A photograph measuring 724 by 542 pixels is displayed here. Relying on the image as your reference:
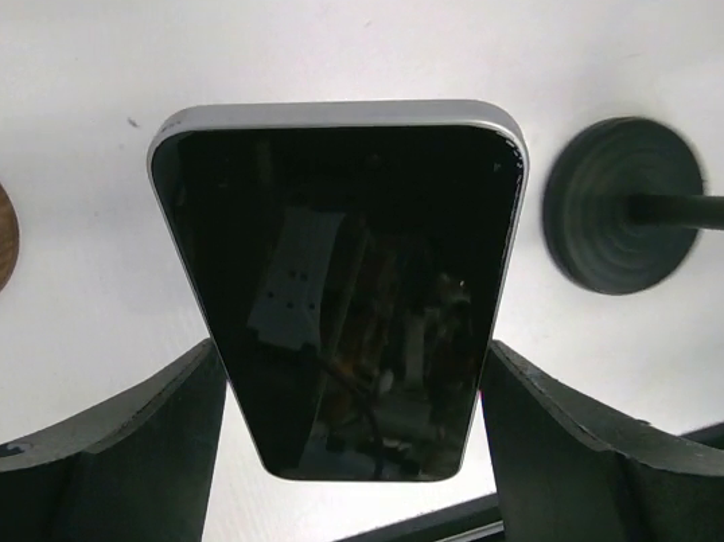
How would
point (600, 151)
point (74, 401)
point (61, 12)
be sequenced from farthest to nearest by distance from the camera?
point (600, 151)
point (74, 401)
point (61, 12)

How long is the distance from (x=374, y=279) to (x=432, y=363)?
3.3 cm

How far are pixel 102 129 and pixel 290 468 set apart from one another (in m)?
0.203

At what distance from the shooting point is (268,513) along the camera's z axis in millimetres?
324

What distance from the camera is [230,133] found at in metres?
0.092

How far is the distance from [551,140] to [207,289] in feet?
0.891

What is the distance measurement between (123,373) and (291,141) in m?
0.247

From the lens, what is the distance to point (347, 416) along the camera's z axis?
0.152m

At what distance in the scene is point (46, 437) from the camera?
0.264 feet

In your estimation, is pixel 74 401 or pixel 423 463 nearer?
pixel 423 463

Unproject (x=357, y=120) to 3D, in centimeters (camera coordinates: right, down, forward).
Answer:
(-0.1, -2.6, 9.1)

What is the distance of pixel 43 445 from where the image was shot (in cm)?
7.5

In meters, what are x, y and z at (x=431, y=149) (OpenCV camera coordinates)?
(0.012, -0.021, 0.093)

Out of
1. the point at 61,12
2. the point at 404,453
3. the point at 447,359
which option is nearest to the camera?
the point at 447,359

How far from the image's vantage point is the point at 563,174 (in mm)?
324

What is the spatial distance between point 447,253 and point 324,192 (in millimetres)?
29

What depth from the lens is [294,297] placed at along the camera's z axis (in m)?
0.120

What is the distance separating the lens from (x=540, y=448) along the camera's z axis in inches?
3.85

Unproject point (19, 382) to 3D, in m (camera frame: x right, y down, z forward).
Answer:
(-0.186, 0.060, 0.281)

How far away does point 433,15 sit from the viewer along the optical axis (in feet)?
0.988

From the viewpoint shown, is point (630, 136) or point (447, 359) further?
point (630, 136)

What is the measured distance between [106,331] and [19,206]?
7.7cm

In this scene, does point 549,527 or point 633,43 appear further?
point 633,43
